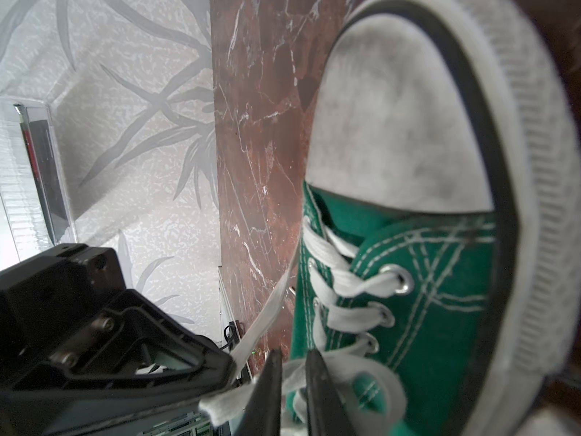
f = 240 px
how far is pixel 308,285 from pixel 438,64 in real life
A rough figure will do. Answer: 9 cm
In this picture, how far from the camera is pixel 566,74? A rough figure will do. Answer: 6 cm
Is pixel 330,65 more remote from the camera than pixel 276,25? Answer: no
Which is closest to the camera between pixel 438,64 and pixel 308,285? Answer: pixel 438,64
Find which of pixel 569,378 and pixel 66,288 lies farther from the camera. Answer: pixel 66,288
